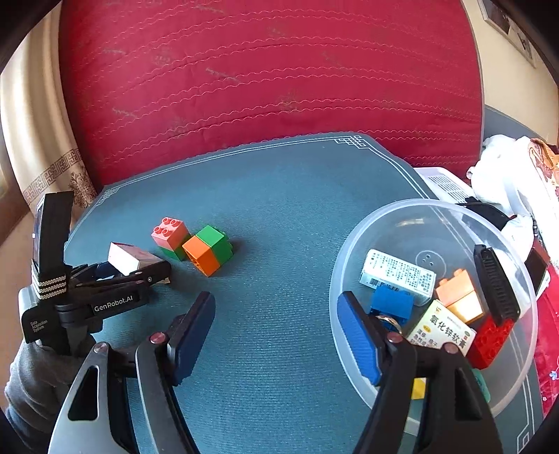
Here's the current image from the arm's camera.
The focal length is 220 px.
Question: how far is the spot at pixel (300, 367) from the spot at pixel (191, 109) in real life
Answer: 61.5 centimetres.

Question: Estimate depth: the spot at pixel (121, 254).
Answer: 19.0 centimetres.

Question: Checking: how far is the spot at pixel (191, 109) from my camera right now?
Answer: 47.8 centimetres.

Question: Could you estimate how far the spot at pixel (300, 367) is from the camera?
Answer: 14.2 centimetres.

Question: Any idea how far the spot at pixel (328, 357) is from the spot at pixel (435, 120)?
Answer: 84.4 centimetres.

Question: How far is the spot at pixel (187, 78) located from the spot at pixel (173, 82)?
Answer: 4.1 centimetres.

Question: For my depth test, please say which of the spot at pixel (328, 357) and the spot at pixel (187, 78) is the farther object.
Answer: The spot at pixel (187, 78).

